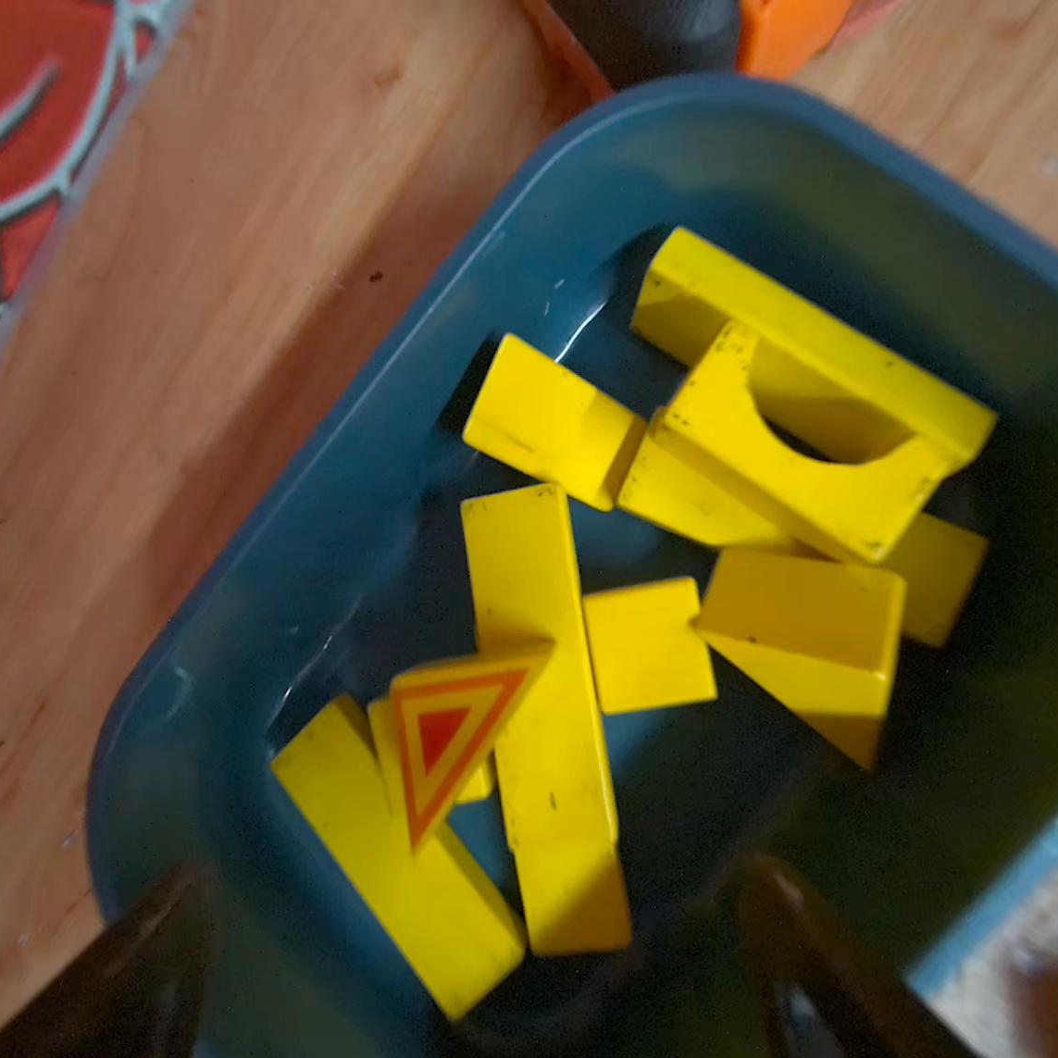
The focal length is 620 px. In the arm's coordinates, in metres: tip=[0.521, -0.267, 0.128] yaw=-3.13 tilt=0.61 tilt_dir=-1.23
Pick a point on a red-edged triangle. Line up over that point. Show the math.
Red-edged triangle: at (449, 740)
Spot straight below the gripper: (534, 770)
Offset right in the image ≈ -0.016 m
Offset up in the image ≈ 0.011 m
Image right, in the arm's axes = (cos(yaw), sin(yaw)) = (cos(-3.13), sin(-3.13)) = (-1.000, -0.012)
Image up, in the arm's axes = (-sin(yaw), cos(yaw)) = (0.012, -1.000)
Move = offset right * image right + offset up * image up = -0.016 * (-1.000, -0.012) + 0.011 * (0.012, -1.000) = (0.016, -0.011) m
Target = tip + move = (0.521, -0.267) + (0.016, -0.011) = (0.537, -0.278) m
Length of the move = sqrt(0.016^2 + (-0.011)^2) = 0.019 m
Lined up already (within 0.02 m)? 0.019 < 0.02, so yes
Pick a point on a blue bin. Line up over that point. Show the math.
Blue bin: at (344, 404)
Spot straight below the gripper: (534, 770)
Offset right in the image ≈ -0.040 m
Offset up in the image ≈ 0.085 m
Image right, in the arm's axes = (cos(yaw), sin(yaw)) = (cos(-3.13), sin(-3.13)) = (-1.000, -0.012)
Image up, in the arm's axes = (-sin(yaw), cos(yaw)) = (0.012, -1.000)
Move = offset right * image right + offset up * image up = -0.040 * (-1.000, -0.012) + 0.085 * (0.012, -1.000) = (0.041, -0.085) m
Target = tip + move = (0.521, -0.267) + (0.041, -0.085) = (0.562, -0.352) m
Length of the move = sqrt(0.041^2 + (-0.085)^2) = 0.094 m
Lined up already (within 0.02 m)? 0.094 >= 0.02, so no
